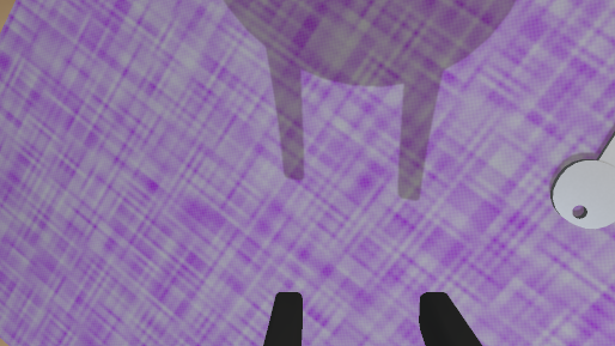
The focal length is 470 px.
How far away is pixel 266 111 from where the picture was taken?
0.158m

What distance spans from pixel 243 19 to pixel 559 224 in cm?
11.9

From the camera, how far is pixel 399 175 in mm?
150

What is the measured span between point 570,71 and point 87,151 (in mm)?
167

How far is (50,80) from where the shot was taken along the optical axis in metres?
0.178

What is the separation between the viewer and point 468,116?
0.467 feet

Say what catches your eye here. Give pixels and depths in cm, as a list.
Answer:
- key (603, 173): 13.3 cm

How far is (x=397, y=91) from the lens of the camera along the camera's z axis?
14.7cm

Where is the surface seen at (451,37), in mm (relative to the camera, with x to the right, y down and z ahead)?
(44, -41, 140)

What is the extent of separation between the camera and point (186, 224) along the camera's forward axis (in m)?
0.172

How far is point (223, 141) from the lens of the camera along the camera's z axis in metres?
0.164

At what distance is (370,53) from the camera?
5.78 inches

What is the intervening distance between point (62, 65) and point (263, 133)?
0.272ft

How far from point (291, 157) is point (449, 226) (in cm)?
5.6

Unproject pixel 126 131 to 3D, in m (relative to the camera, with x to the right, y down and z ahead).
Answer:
(-0.067, -0.016, 0.173)
